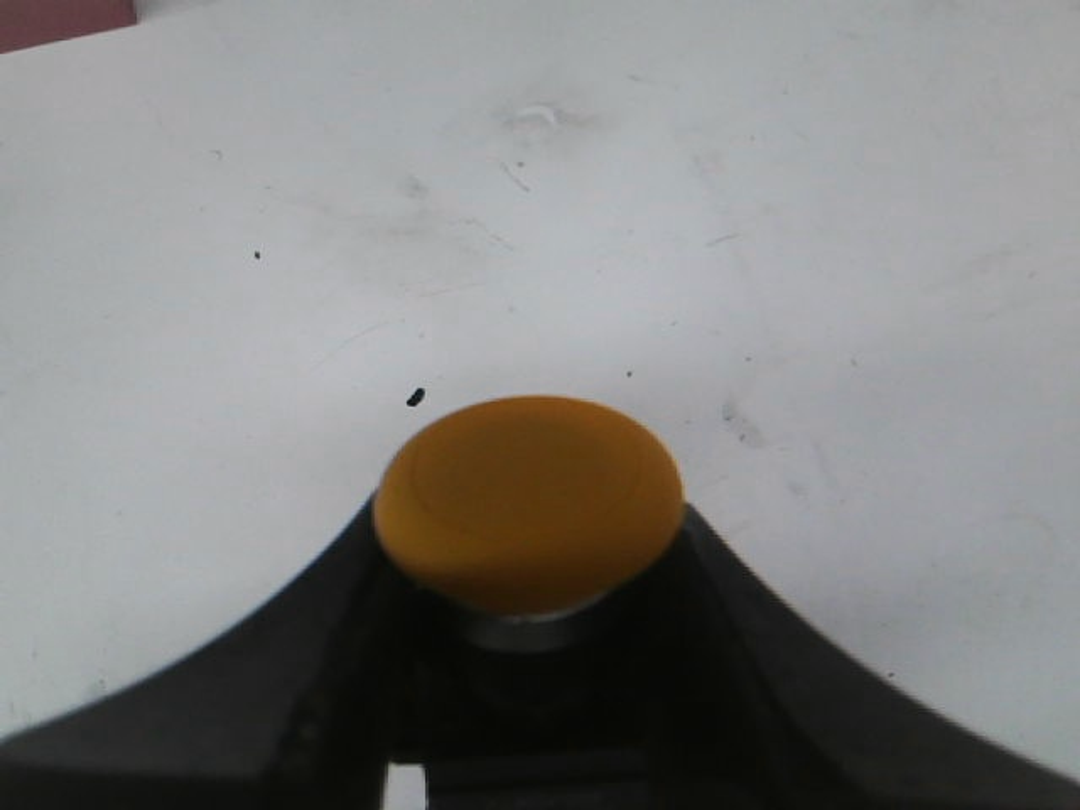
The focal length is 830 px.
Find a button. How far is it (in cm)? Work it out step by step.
Location: (527, 505)
Opposite edges: (375, 506), (682, 506)
Apparent size = 682 − 375 = 307 px
Physical size ≈ 3.7 cm
Distance from the camera = focal length × physical size / apparent size = 830 × 3.7 / 307 = 10.0 cm
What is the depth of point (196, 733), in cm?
6.2
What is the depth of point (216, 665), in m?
0.075
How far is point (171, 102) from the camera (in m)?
0.234
